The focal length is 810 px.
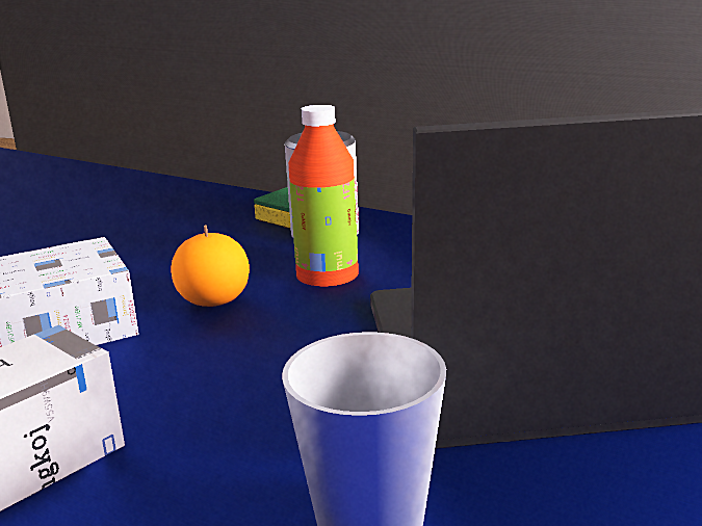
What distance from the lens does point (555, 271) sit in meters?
0.458

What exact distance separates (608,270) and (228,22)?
104.6cm

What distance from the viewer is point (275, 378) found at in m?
0.608

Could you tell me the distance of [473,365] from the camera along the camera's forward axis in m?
0.485

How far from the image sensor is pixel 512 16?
1.088 meters

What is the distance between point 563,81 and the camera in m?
1.080

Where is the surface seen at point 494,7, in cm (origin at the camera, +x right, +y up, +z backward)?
(19.5, 34.8, -109.7)

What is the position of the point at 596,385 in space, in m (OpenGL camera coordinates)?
(0.153, -0.076, -0.503)

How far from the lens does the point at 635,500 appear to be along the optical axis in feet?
1.521

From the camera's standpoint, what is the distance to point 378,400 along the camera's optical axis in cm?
46.7

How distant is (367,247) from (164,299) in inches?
8.66

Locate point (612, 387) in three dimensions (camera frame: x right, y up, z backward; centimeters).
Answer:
(16.3, -7.8, -50.5)

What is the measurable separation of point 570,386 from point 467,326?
3.33 inches

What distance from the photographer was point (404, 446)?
1.303 ft

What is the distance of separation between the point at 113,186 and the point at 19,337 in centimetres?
49.4

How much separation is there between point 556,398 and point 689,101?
25.32 inches

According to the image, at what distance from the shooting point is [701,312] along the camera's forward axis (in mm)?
483
